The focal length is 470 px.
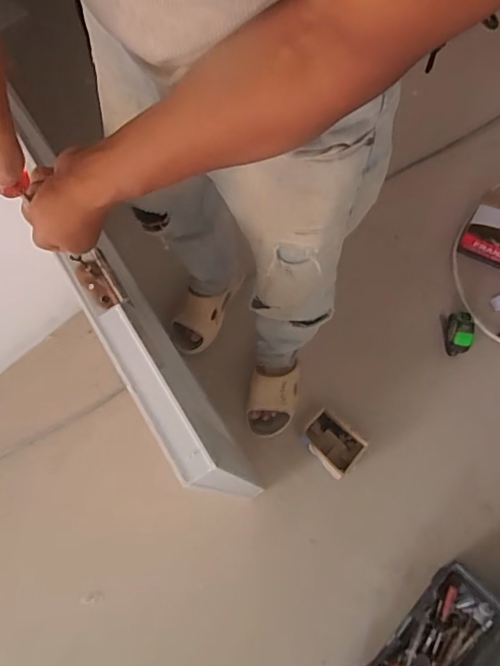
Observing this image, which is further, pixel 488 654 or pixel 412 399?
pixel 412 399

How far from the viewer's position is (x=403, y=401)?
99.7cm

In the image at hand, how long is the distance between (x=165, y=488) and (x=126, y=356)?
58.5 cm

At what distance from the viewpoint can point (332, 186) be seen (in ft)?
1.485

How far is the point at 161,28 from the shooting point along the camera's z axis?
11.66 inches

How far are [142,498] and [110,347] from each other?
590mm

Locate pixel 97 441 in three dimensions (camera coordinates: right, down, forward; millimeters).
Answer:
(-319, 226, 987)

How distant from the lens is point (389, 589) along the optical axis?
2.862 feet

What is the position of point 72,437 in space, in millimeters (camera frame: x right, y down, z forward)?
(-374, 221, 996)

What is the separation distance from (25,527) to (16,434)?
0.189 m

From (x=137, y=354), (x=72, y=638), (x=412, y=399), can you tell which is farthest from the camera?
(x=412, y=399)

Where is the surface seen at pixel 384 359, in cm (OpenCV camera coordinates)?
(30.6, 5.9, 105.6)

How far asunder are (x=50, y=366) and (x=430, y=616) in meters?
0.887

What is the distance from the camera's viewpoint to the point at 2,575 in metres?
0.892

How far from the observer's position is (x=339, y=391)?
3.488 ft

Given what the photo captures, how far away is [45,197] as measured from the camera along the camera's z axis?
390mm

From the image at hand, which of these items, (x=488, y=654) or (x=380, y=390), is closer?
(x=488, y=654)

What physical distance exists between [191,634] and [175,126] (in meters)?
0.859

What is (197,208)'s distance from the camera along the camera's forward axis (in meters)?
0.699

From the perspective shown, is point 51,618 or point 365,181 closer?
point 365,181

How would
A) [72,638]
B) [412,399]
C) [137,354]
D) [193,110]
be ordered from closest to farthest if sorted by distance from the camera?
[193,110], [137,354], [72,638], [412,399]

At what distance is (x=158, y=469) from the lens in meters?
0.973

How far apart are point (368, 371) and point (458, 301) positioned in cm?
25.0
